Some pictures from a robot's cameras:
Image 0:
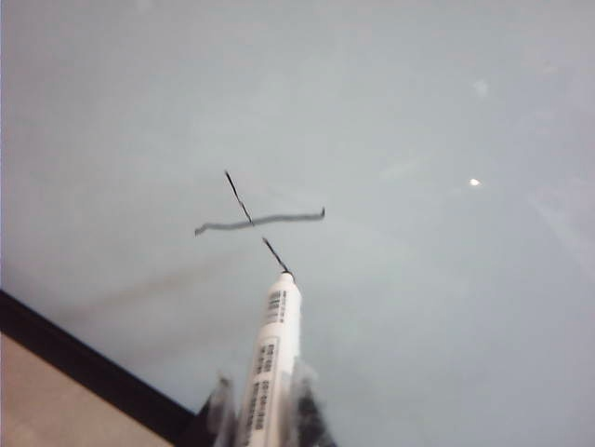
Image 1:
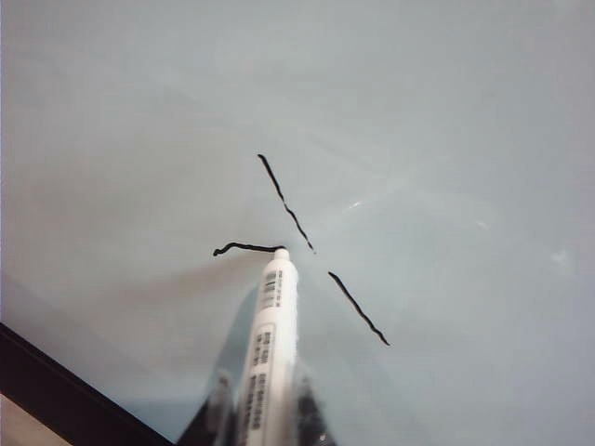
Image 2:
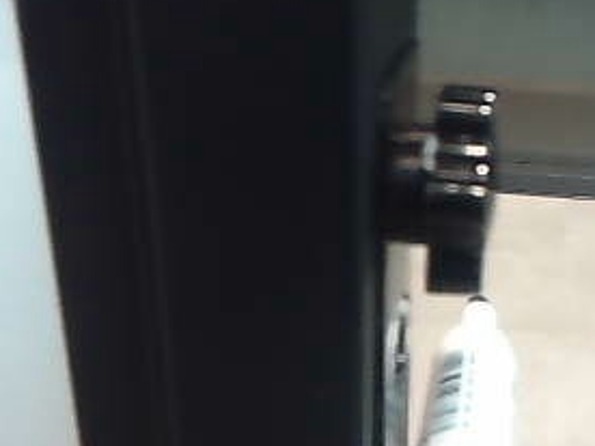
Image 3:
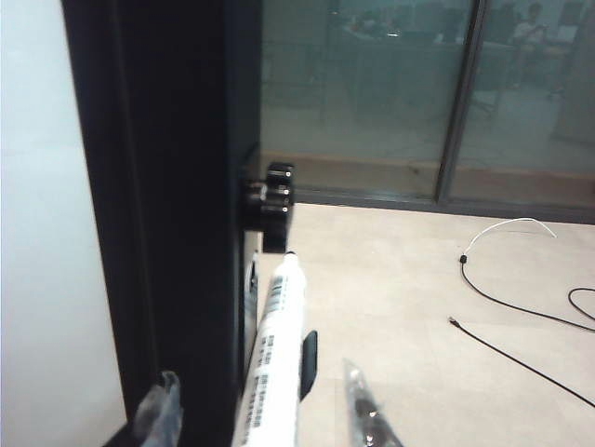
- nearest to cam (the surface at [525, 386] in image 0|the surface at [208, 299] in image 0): The surface at [525, 386] in image 0.
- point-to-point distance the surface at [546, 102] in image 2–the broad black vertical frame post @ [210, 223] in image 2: 210.9 centimeters.
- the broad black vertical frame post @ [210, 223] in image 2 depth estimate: 9.0 centimeters.
